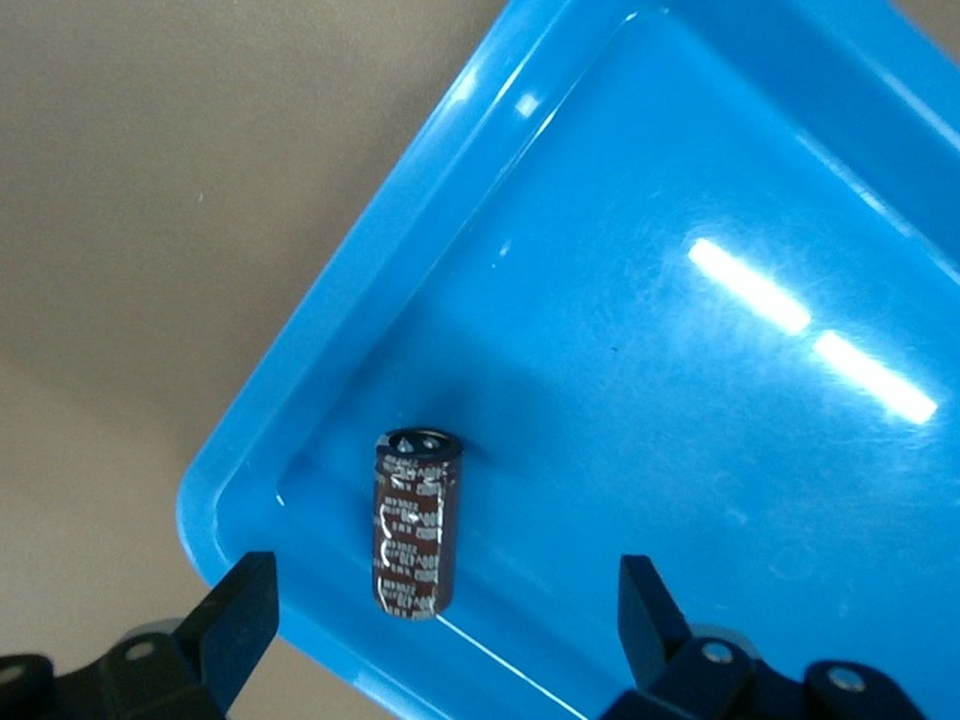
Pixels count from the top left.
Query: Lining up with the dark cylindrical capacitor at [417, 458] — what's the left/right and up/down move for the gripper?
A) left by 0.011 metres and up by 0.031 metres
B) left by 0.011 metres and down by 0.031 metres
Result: A)
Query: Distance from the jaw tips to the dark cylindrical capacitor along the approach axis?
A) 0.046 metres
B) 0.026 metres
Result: B)
